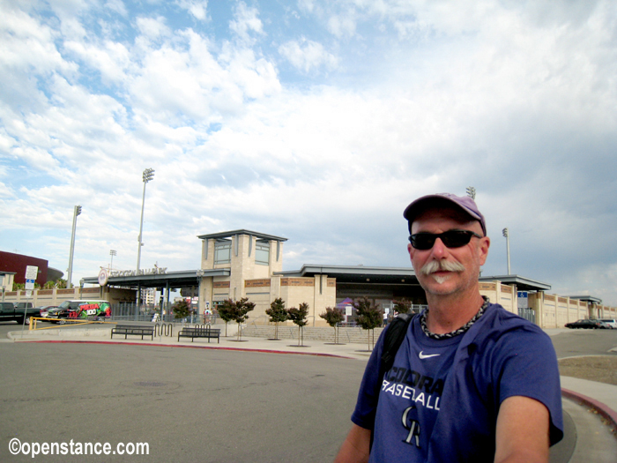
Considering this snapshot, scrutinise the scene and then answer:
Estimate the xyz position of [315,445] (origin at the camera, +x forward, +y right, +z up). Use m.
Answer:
(5.86, 0.10, -2.94)

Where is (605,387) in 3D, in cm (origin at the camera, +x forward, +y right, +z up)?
(1070, 746, -391)

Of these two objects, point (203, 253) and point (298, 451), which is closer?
point (298, 451)

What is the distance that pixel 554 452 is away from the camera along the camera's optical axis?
5867mm

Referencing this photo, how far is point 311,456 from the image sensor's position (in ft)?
17.8

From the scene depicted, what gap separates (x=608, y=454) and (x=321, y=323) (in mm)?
35652

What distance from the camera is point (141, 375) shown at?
11250 mm

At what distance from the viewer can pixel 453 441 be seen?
150cm

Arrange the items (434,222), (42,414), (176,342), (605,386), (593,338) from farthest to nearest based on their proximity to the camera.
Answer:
(593,338) → (176,342) → (605,386) → (42,414) → (434,222)

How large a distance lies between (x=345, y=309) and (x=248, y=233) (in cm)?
1805

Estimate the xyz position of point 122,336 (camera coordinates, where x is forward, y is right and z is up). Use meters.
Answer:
(29.91, -13.06, -7.35)

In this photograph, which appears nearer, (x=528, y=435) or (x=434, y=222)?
(x=528, y=435)

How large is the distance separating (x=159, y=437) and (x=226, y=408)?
77.4 inches

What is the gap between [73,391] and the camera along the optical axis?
8.86m

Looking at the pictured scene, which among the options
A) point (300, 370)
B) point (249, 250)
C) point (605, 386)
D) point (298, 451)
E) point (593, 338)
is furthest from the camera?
point (249, 250)

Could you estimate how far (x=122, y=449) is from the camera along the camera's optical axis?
5469mm

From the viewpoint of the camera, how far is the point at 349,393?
9812 mm

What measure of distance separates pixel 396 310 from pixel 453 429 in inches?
1293

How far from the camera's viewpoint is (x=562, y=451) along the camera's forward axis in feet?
19.3

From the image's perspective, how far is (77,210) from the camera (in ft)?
224

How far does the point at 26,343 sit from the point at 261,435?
20035 millimetres

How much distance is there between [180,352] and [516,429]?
19.0 meters

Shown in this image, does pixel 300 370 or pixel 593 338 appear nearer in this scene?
pixel 300 370
